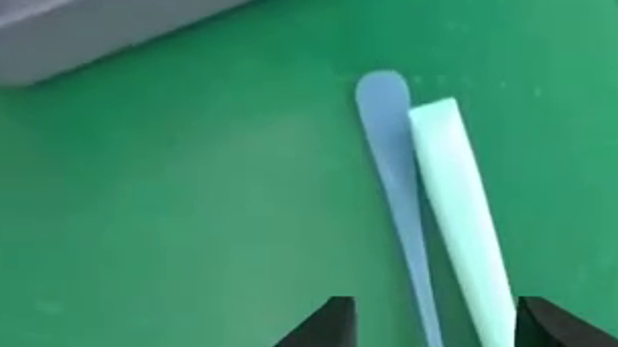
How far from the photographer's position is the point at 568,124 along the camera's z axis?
244 mm

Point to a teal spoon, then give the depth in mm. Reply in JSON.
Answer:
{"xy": [468, 254], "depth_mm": 220}

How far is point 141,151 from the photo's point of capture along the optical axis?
26.2 cm

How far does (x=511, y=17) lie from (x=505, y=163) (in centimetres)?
6.3

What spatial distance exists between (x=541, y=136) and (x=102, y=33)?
0.16 metres

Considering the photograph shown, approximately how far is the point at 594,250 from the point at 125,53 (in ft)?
0.65

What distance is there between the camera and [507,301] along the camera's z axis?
8.46 inches

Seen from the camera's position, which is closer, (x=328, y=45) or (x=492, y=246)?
(x=492, y=246)

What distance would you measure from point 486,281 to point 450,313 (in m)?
0.02

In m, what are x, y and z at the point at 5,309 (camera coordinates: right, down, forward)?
(-0.107, 0.049, 0.247)

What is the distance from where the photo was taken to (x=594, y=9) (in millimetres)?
259

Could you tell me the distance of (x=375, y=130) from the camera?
0.816 ft

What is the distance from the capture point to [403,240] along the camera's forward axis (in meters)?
0.23

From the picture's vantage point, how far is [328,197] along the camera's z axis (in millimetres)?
245

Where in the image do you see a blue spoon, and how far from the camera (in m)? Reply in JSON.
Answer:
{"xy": [403, 214], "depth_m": 0.236}

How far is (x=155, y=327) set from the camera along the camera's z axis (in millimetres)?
237

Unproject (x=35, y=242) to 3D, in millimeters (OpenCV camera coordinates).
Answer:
(-99, 26, 254)

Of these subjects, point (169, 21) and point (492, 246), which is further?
point (169, 21)
